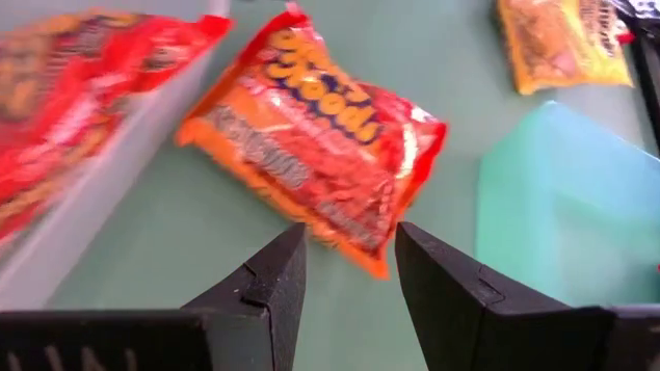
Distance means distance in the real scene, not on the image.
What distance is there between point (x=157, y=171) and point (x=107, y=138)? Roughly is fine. Approx. 8 cm
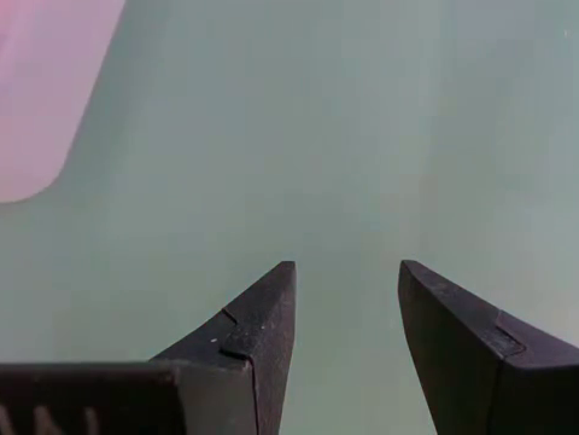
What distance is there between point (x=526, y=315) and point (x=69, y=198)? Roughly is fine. Approx. 19 cm
